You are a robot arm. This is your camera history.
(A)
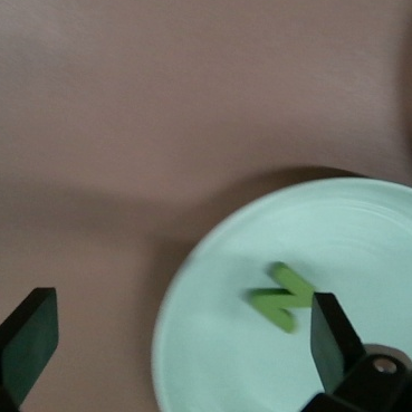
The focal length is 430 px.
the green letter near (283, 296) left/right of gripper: Right
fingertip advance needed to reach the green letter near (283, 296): 7 centimetres
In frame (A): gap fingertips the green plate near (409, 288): 15 centimetres
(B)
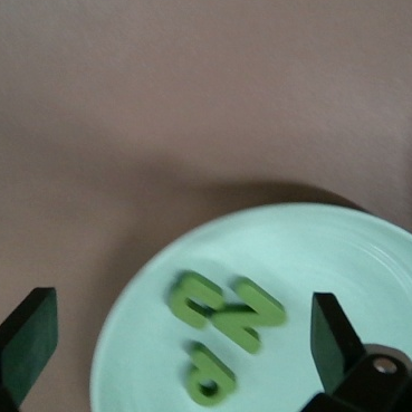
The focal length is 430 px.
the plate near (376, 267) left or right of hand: Right
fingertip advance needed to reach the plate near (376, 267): 6 centimetres
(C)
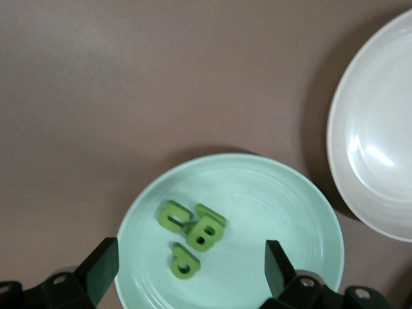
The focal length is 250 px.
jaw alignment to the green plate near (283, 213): 8 centimetres right, then 1 centimetre up
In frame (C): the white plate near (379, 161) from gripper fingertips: 19 centimetres
